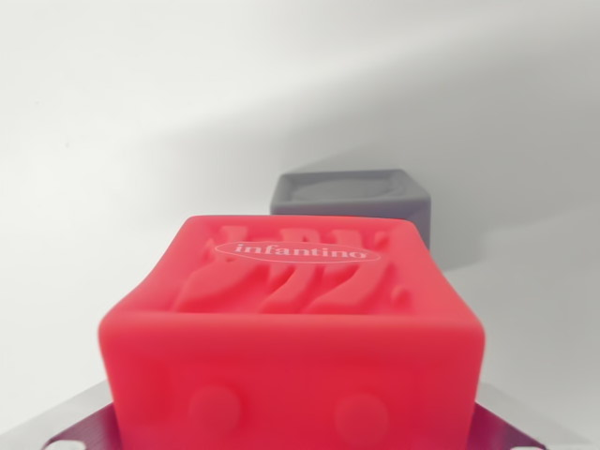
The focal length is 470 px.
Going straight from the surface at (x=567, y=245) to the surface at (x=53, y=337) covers 24.6 centimeters.
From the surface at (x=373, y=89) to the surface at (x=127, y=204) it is 11.9 centimeters.
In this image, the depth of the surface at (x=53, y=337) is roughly 23.2 centimeters.
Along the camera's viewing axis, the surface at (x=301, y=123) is 20.2 centimeters out.
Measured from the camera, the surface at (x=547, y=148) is 20.4 centimeters away.
